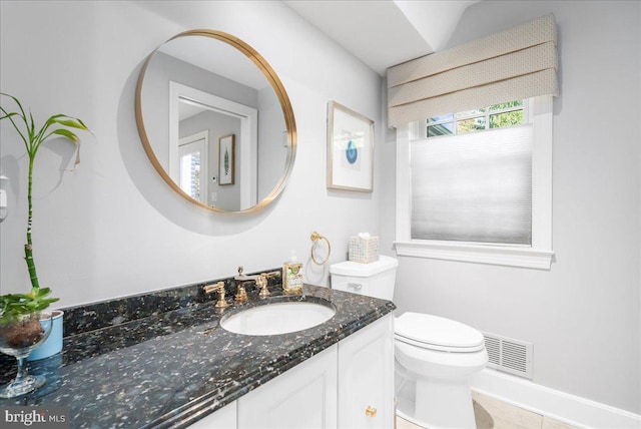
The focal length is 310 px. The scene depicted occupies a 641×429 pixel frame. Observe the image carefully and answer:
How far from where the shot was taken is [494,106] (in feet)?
6.64

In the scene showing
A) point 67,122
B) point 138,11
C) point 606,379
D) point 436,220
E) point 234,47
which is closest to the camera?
point 67,122

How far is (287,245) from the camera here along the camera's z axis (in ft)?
5.35

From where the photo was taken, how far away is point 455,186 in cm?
214

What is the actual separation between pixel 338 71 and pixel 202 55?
0.97m

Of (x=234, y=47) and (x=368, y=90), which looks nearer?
(x=234, y=47)

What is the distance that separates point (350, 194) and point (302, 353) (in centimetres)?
142

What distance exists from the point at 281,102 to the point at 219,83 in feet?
1.12

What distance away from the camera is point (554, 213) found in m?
1.76

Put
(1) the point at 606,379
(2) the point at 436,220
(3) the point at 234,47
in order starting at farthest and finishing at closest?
(2) the point at 436,220 → (1) the point at 606,379 → (3) the point at 234,47

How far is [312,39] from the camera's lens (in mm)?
1792

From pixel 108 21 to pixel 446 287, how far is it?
2237mm

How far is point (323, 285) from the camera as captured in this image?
6.15 feet

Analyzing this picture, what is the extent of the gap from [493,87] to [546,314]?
1.37 meters

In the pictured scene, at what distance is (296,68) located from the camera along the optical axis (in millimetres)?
1688

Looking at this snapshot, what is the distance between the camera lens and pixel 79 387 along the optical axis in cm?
64

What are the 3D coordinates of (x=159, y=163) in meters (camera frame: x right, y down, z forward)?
(-0.57, -0.18, 1.10)

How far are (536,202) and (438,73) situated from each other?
1.04m

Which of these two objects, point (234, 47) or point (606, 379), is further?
point (606, 379)

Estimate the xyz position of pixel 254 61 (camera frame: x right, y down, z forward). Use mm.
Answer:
(-308, -716, 1448)

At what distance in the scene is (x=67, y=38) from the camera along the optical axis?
0.93 m

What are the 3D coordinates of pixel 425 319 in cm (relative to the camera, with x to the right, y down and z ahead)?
(61, 61, 180)
